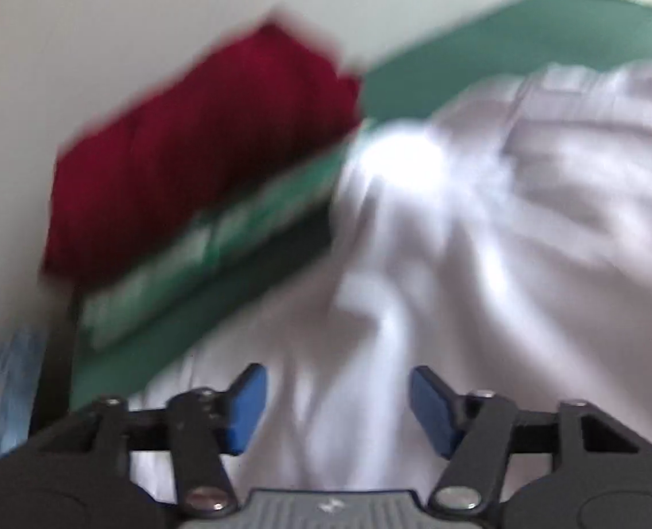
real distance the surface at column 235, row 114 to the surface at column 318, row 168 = 2.7 inches
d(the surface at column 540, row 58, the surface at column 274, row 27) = 9.2 inches
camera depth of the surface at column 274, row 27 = 10.5 inches
